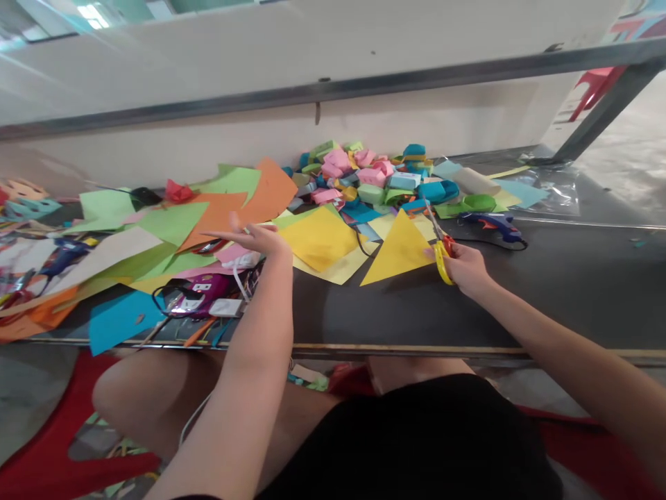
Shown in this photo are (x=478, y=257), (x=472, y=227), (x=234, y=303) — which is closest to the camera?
(x=478, y=257)

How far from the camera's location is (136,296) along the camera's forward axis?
481 mm

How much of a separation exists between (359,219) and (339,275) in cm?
19.9

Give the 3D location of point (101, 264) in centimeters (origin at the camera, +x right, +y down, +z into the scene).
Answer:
(-51.9, 4.3, 53.1)

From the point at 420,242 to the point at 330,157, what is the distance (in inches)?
14.15

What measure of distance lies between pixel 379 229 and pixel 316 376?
0.89m

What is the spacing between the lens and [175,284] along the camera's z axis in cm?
47.3

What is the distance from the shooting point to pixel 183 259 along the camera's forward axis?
1.680ft

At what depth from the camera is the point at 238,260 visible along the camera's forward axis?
0.46 metres

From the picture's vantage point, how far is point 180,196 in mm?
679

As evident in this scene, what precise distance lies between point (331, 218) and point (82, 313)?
1.849ft

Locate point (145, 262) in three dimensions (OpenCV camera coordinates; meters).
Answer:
(-0.416, 0.036, 0.520)

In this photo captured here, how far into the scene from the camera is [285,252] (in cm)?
39.9

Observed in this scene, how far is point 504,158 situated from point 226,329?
905 millimetres

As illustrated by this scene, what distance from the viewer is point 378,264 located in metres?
0.38

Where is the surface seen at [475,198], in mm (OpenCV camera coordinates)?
(345, -164, 512)

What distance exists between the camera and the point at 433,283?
37.6 centimetres

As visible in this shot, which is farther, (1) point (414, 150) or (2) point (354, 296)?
(1) point (414, 150)

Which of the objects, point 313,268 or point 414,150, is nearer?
point 313,268

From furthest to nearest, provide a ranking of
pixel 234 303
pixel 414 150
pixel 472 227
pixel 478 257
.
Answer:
pixel 414 150, pixel 472 227, pixel 234 303, pixel 478 257

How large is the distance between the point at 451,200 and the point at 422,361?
464 millimetres

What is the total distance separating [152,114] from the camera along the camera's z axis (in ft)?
1.64
